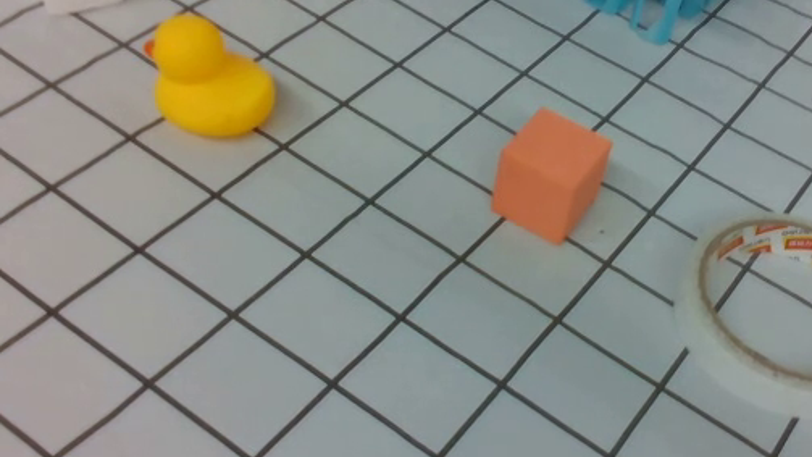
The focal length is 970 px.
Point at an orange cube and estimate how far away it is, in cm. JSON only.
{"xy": [554, 162], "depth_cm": 40.1}
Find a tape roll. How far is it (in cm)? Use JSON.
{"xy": [783, 389], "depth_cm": 37.8}
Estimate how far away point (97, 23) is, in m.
0.468
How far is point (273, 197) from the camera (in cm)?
41.6
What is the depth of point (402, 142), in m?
0.449
